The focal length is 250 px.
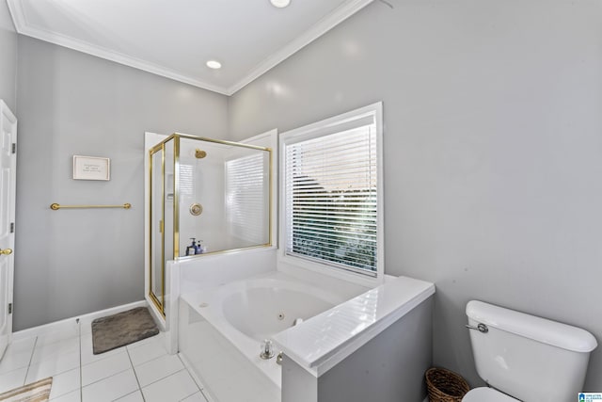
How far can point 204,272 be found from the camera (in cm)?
216

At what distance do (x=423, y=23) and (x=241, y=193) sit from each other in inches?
79.7

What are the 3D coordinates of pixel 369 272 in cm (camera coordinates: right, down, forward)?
(51, 53, 187)

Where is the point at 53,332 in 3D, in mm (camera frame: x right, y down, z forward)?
(-2234, 1187, 2264)

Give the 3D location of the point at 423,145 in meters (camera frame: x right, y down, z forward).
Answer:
(0.76, -0.34, 1.56)

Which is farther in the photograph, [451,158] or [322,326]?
[451,158]

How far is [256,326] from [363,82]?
2.13 m

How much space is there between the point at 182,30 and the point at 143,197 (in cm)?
171

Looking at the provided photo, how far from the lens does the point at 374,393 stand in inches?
42.9

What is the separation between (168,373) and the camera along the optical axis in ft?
5.93

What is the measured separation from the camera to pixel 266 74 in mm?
2732

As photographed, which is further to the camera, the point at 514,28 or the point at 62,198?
the point at 62,198

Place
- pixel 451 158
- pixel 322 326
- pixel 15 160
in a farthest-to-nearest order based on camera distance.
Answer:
pixel 15 160 > pixel 451 158 > pixel 322 326

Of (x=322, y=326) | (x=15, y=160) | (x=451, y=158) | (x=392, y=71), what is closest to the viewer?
(x=322, y=326)

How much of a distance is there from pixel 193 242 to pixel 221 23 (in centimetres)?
189

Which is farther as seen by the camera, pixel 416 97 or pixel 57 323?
pixel 57 323

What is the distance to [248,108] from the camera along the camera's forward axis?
3014mm

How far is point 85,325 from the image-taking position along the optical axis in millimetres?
2396

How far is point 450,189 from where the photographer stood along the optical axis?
1.45 metres

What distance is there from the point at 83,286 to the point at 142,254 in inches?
21.7

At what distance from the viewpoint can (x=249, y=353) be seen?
1279 mm

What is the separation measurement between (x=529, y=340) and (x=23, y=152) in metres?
3.68

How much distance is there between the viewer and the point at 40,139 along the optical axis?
2.24m
